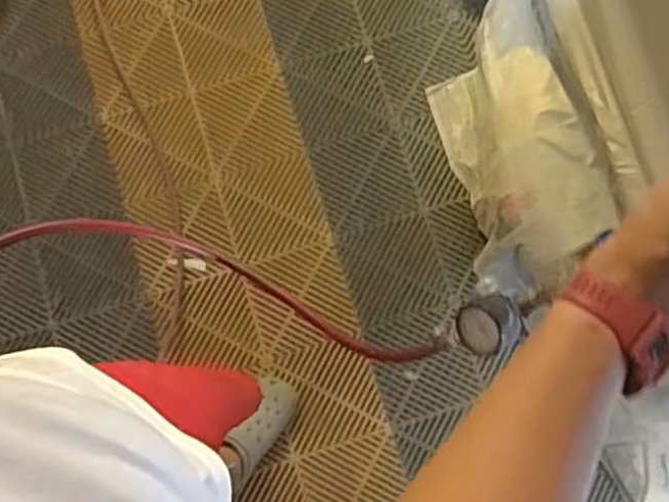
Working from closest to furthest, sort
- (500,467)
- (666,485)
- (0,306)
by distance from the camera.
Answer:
1. (500,467)
2. (666,485)
3. (0,306)

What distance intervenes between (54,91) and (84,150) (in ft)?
0.472

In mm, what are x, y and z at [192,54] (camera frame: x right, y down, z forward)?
(-307, -424, 1615)

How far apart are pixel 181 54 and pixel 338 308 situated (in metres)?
0.650

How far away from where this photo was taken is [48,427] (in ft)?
1.363

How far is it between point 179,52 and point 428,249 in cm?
69.0

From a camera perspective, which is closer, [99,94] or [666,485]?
[666,485]

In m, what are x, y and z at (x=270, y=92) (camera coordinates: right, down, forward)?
(-0.137, -0.341, 1.603)

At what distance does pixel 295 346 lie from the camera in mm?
1500

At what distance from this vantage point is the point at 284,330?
4.953ft

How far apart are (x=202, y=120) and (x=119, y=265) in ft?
1.142

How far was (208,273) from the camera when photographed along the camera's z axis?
1.533 meters

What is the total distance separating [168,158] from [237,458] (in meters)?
0.631

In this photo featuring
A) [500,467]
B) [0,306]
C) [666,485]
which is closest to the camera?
[500,467]

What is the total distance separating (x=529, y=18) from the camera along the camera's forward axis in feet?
4.343

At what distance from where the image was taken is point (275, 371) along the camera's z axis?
1.480 m

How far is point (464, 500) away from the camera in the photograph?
0.352m

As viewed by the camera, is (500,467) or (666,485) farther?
(666,485)

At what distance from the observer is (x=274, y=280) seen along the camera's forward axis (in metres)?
1.534

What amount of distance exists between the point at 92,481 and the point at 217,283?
113.2 centimetres

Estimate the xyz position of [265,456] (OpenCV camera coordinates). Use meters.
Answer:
(-0.133, 0.397, 1.440)

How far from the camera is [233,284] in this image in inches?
60.29

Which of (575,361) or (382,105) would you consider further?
(382,105)
